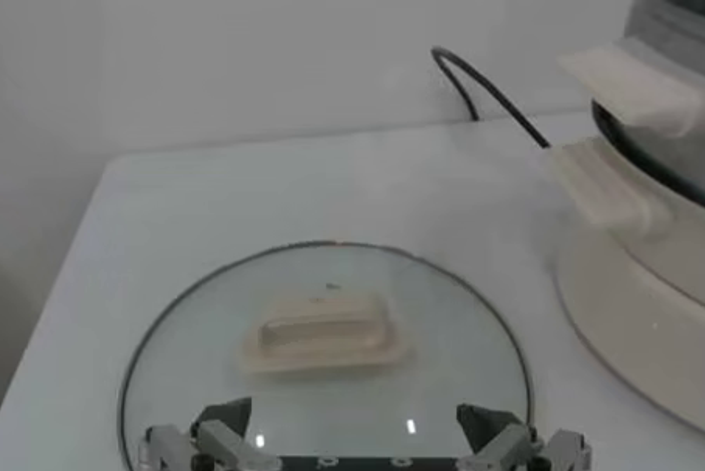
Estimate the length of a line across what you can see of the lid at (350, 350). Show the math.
Physical size ≈ 27.9 cm
Endpoints: (137, 354), (516, 347)
Apparent size = √((516 - 137)² + (354 - 347)²) = 379 px
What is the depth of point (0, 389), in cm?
81.4
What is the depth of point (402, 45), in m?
0.561
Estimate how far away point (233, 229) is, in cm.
48.3
